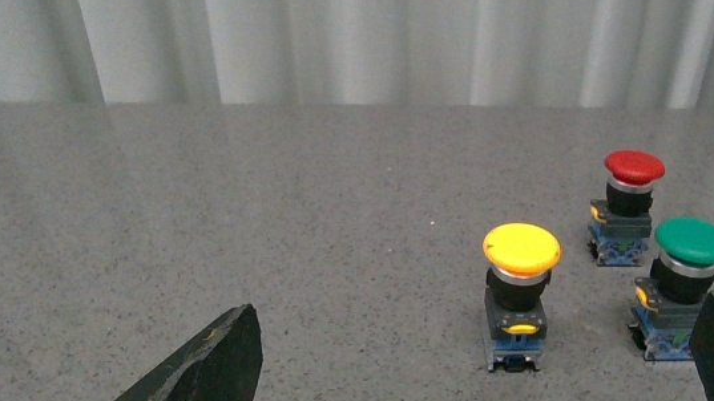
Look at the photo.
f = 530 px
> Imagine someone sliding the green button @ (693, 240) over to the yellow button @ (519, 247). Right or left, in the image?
left
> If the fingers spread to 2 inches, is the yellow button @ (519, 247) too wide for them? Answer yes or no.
No.
